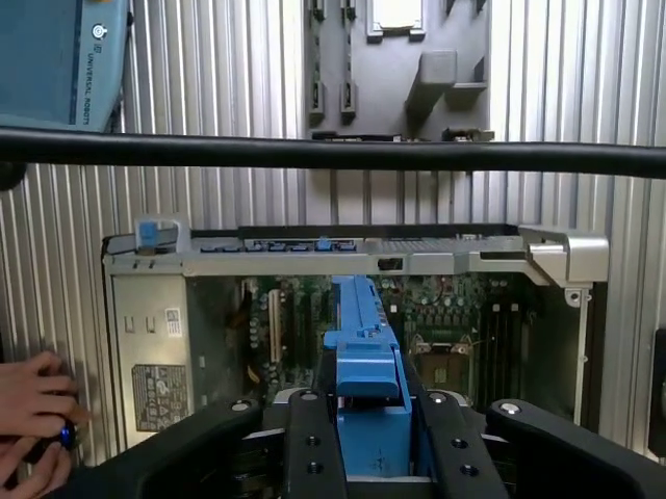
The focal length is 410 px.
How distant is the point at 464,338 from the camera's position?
1.583 feet

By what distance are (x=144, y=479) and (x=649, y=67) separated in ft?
1.938

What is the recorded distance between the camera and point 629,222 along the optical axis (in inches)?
18.40

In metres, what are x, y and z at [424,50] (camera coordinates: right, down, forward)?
(0.103, -0.230, 0.458)

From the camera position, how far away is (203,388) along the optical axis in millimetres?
385

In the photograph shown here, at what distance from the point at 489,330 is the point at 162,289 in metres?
0.358

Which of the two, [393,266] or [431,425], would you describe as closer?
[431,425]

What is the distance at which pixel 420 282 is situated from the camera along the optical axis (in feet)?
1.573

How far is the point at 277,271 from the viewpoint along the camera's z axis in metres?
0.337

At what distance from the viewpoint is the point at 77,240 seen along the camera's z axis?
530mm

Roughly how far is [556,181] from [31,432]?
0.695 meters

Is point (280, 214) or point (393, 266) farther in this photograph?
point (280, 214)

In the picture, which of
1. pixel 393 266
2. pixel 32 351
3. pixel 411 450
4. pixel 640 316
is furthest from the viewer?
pixel 32 351

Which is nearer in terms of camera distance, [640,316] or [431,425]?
[431,425]

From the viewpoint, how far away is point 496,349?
481mm

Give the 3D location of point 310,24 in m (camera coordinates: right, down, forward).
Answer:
(-0.025, -0.258, 0.457)

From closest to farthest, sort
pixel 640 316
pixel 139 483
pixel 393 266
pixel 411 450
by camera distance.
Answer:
1. pixel 139 483
2. pixel 411 450
3. pixel 393 266
4. pixel 640 316

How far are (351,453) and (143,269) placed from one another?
0.288 meters

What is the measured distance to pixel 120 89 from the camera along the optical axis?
0.471 metres

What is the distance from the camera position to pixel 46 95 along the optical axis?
0.473 meters

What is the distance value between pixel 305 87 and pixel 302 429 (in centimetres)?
44.8

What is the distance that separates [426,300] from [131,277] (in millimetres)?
310

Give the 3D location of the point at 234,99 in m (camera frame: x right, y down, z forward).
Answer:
(-0.117, -0.185, 0.487)
